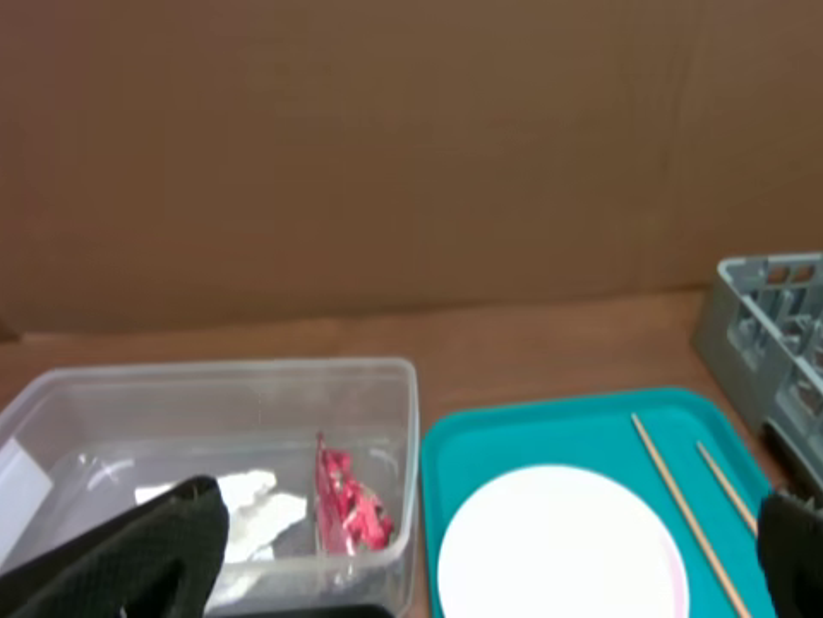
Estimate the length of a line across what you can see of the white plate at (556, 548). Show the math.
True span ≈ 18.1 cm
Opposite edges: (443, 541), (672, 541)
Apparent span = 672 - 443 = 229 px
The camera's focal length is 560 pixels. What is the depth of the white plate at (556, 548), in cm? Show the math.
Depth = focal length × true span / apparent span = 560 × 18.1 / 229 = 44.3 cm
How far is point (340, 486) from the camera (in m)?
0.449
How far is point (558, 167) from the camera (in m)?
0.614
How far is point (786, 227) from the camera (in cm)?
70.8
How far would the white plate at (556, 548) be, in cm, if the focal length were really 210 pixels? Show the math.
Depth = focal length × true span / apparent span = 210 × 18.1 / 229 = 16.6 cm
